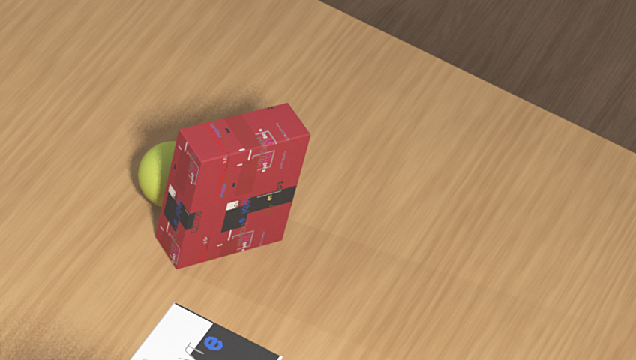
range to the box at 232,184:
1.42 m
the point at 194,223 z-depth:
1.43 m
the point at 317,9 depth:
1.64 m
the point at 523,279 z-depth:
1.50 m
